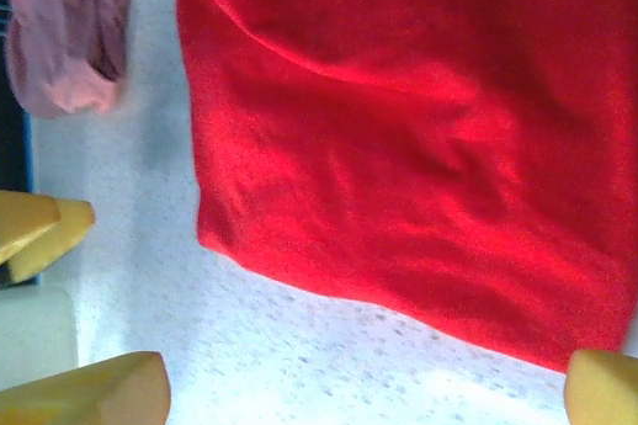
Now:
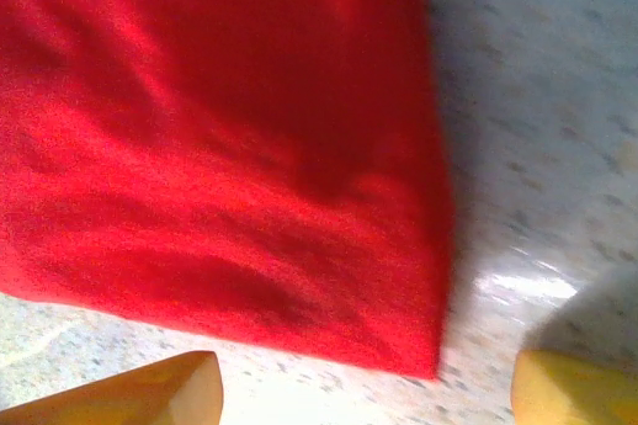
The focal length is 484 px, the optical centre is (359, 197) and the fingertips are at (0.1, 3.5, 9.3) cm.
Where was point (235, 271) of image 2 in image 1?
[497, 297]
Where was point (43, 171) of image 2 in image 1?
[411, 219]
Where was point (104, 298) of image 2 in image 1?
[408, 301]
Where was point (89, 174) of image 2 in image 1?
[439, 227]
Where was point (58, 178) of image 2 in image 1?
[420, 226]
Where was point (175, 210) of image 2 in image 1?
[478, 255]
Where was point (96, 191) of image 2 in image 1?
[437, 236]
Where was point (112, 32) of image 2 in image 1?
[493, 169]
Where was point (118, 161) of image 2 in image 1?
[463, 225]
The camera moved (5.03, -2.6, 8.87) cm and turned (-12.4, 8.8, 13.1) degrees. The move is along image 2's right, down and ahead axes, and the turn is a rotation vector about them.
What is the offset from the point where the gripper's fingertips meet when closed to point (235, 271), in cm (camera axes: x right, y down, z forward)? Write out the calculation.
Same point in image 1: (497, 297)
Lens distortion: small
Corrected for the turn = (497, 297) rotated by (12.4, -8.8, -13.1) degrees = (425, 166)
Shift in x = 425 - 235 = 190 px
Pixels from centre = 425 - 359 = 66 px
Depth = (focal length * move right - pixels from centre * move ahead) / shift = (484 * 5.03 - 66 * 8.87) / 190 = (2434.52 - 585.42) / 190 = 1849.1 / 190 = 9.7 cm
Right of the camera = (x - centre x) * depth / focal length = (235 - 359) * 9.7 / 484 = -2.5 cm
Down from the camera = (y - centre y) * depth / focal length = (271 - 197) * 9.7 / 484 = 1.5 cm
From the fingertips = (right, down, depth) - fingertips = (-2.5, 1.5, 9.7) - (0.1, 3.5, 9.3) = (-2.6, -2.0, 0.4) cm
Between the fingers? maybe
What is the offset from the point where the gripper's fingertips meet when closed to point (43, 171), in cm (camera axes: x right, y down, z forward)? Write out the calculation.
Same point in image 1: (411, 219)
Lens distortion: small
Corrected for the turn = (411, 219) rotated by (12.4, -8.8, -13.1) degrees = (329, 110)
Shift in x = 329 - 43 = 286 px
Pixels from centre = 329 - 359 = -30 px
Depth = (focal length * move right - pixels from centre * move ahead) / shift = (484 * 5.03 - (-30) * 8.87) / 286 = (2434.52 - (-266.1)) / 286 = 2700.62 / 286 = 9.4 cm
Right of the camera = (x - centre x) * depth / focal length = (43 - 359) * 9.4 / 484 = -6.1 cm
Down from the camera = (y - centre y) * depth / focal length = (171 - 197) * 9.4 / 484 = -0.5 cm
From the fingertips = (right, down, depth) - fingertips = (-6.1, -0.5, 9.4) - (0.1, 3.5, 9.3) = (-6.2, -4.0, 0.1) cm
Between the fingers? no
